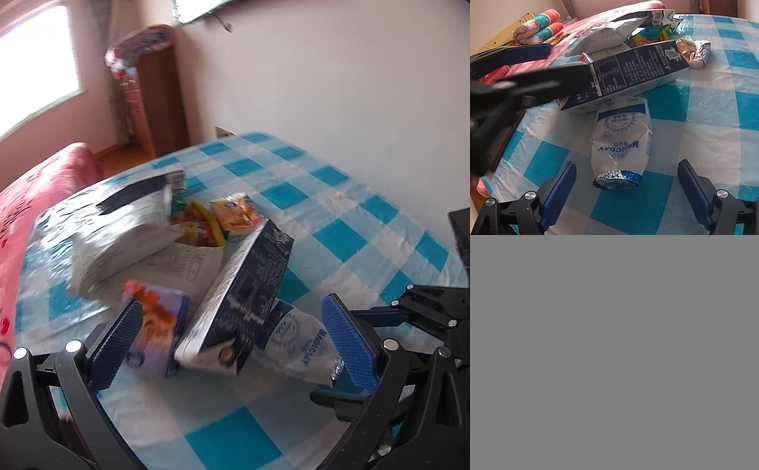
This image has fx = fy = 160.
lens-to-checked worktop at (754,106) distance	4.8 inches.
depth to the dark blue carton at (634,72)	5.5 inches.
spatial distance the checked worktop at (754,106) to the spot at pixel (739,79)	1.9 inches.
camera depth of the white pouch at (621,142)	5.2 inches.
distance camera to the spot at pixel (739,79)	6.0 inches.
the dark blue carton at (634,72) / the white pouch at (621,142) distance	2.5 inches.
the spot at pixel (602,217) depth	4.4 inches.
